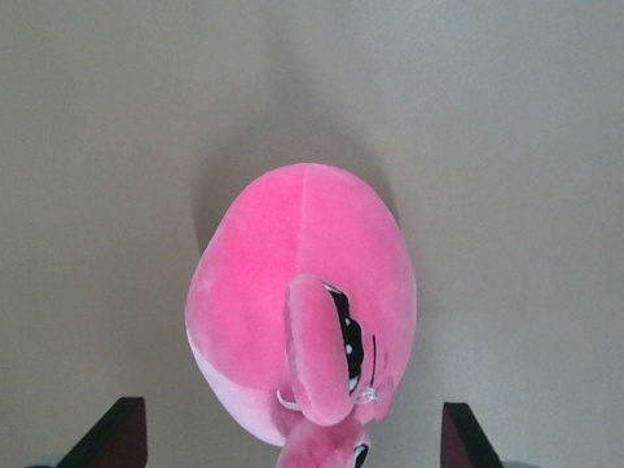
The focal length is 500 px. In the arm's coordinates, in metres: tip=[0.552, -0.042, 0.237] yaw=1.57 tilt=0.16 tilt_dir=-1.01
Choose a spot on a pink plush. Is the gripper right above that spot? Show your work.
Pink plush: at (300, 309)
Where the gripper would land: (313, 378)
Error right in the picture ≈ -0.007 m
Error up in the picture ≈ 0.025 m
Picture right, in the arm's axes = (cos(yaw), sin(yaw)) = (cos(1.57), sin(1.57)) = (0.001, 1.000)
Picture up, in the arm's axes = (-sin(yaw), cos(yaw)) = (-1.000, 0.001)
Move = error right × picture right + error up × picture up = -0.007 × (0.001, 1.000) + 0.025 × (-1.000, 0.001) = (-0.025, -0.007) m
Goal = tip + move = (0.552, -0.042) + (-0.025, -0.007) = (0.527, -0.049) m
Distance to move = √((-0.025)² + (-0.007)²) = 0.026 m
Lined up (within 0.02 m)? 0.026 ≥ 0.02, so no
